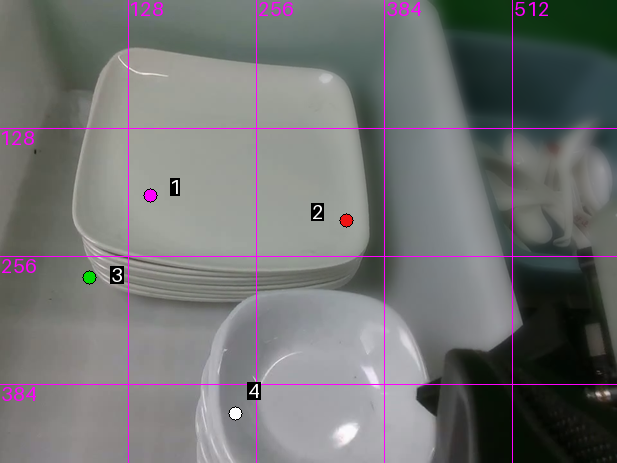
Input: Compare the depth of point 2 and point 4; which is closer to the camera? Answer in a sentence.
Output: Of point 2 and point 4, nearest the camera position is point 4.
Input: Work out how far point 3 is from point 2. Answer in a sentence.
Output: The actual distance between point 3 and point 2 is close to 22.2 cm.
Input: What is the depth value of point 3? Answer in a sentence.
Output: Relative to the camera, point 3 sits at a depth of 48.0 cm.
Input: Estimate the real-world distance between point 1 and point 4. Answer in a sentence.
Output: A straight line from point 1 to point 4 would be 21.2 cm long.
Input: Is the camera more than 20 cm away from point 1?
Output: yes
